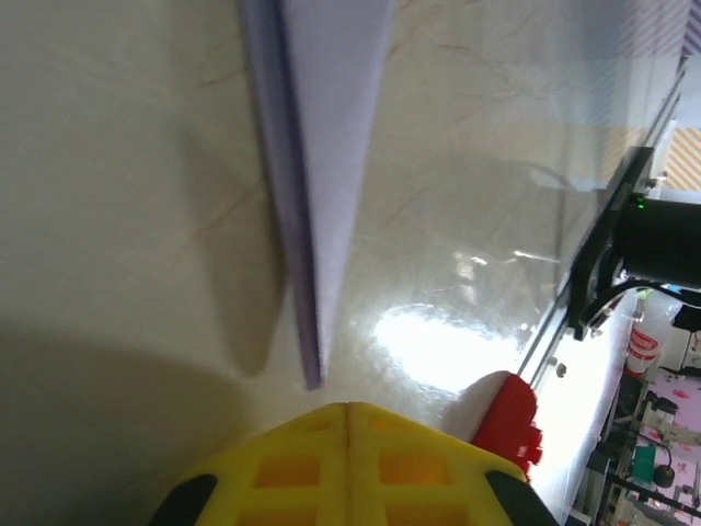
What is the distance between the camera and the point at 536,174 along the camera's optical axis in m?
0.18

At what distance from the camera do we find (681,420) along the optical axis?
3112mm

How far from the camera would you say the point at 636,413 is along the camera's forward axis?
305.0 centimetres

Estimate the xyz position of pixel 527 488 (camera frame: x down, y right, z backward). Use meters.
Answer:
(0.031, 0.025, -0.059)

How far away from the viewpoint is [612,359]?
0.63m

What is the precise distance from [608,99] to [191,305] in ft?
0.90

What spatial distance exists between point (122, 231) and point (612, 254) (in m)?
0.35

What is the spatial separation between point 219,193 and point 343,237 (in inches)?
1.11

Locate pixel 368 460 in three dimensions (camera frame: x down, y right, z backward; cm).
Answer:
(3.0, 0.4, -6.6)

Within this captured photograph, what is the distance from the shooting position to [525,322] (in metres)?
0.22

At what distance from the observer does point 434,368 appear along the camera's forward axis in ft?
0.47

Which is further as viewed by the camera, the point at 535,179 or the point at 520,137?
the point at 535,179

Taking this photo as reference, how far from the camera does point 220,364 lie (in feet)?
0.24

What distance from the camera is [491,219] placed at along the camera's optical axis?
6.00 inches

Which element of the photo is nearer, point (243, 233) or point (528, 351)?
point (243, 233)

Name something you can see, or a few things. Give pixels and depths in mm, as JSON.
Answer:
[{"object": "red block", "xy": [509, 422], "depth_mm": 196}, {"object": "long creased strip", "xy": [318, 163], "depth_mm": 76}]

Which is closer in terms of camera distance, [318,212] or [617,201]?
[318,212]

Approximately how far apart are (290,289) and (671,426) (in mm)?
3936
